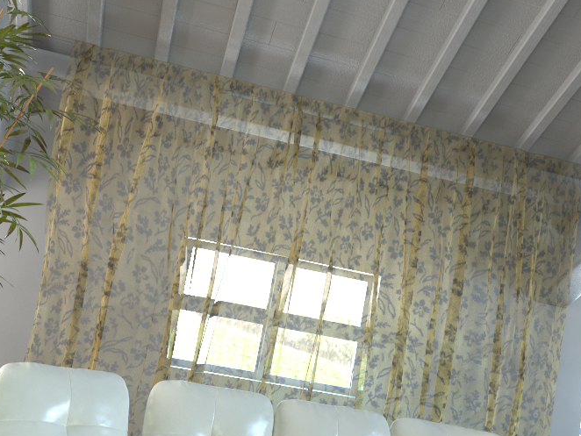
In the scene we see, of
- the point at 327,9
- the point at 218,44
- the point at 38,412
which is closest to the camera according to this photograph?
the point at 38,412

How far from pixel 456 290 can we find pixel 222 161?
19.7ft

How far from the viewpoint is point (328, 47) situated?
4.88 meters

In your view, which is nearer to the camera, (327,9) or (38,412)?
(38,412)

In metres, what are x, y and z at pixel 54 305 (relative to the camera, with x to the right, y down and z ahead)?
(-3.18, 1.18, 10.72)

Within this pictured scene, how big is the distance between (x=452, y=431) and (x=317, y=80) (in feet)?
8.86

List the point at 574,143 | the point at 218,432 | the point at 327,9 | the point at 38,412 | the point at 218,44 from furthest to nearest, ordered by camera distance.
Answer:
the point at 574,143 → the point at 218,44 → the point at 327,9 → the point at 218,432 → the point at 38,412

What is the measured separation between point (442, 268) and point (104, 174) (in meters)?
4.96

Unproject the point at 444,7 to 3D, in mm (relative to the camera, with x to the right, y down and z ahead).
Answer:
(909, -1244, 4534)

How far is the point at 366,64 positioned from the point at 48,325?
286 inches

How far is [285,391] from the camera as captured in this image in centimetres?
1024

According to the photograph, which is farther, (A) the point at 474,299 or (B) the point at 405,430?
(A) the point at 474,299

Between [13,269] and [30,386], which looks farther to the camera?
[13,269]

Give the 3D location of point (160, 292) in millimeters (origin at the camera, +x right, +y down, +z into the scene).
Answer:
(-1768, 1012, 10706)

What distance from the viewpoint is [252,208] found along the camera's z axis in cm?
1103

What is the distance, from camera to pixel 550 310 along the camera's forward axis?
10.8 metres

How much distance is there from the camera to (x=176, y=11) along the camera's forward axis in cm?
476

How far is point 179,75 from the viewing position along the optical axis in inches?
443

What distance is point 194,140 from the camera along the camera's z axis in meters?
10.9

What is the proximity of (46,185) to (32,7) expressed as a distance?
50.9 inches

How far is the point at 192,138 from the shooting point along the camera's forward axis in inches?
445

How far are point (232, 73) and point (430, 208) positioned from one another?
644 cm

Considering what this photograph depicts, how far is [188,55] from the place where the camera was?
5.05 meters
